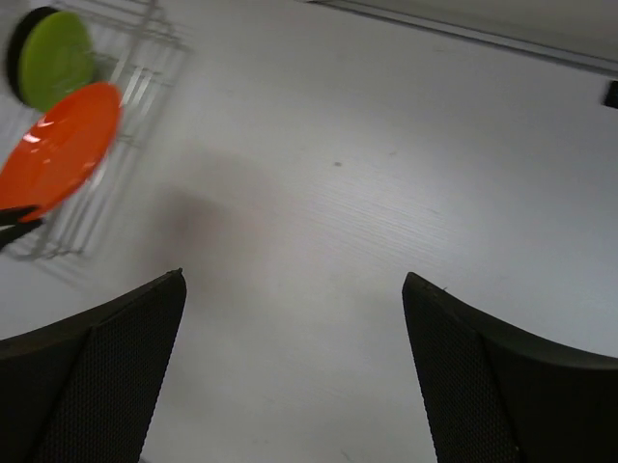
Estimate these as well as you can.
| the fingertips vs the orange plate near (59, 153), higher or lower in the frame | lower |
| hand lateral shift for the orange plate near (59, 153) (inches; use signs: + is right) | -9 |
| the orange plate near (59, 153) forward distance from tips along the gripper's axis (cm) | 19 |
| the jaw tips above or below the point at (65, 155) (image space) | below |
